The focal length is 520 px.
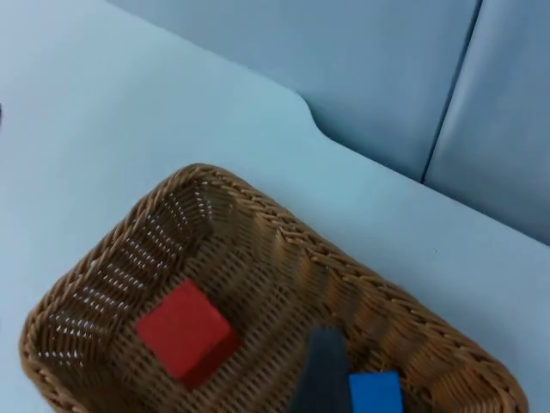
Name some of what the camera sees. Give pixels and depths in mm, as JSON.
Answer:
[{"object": "blue cube", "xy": [375, 393], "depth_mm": 317}, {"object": "red cube", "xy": [185, 330], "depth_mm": 348}, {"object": "basket", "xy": [259, 216], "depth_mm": 382}]

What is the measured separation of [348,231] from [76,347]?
225 mm

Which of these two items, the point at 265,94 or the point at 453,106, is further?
the point at 265,94

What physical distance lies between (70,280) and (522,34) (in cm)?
32.8

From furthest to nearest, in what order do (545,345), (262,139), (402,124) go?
1. (262,139)
2. (402,124)
3. (545,345)

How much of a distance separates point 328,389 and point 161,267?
1.118ft

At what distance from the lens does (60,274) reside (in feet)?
1.447

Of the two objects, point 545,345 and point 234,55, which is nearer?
point 545,345

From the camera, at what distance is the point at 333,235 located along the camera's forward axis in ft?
1.409

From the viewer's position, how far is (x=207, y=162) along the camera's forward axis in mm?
472

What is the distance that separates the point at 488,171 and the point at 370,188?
3.74 inches

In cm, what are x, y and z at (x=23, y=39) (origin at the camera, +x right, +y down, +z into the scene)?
(-26.3, -19.2, 55.6)

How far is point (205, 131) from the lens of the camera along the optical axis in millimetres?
485

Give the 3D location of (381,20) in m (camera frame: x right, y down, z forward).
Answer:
(0.074, -0.138, 0.361)

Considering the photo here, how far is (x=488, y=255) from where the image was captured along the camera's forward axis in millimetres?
411

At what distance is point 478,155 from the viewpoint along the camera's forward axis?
16.62 inches

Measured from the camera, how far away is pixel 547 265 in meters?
0.404

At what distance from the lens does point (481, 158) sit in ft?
1.385
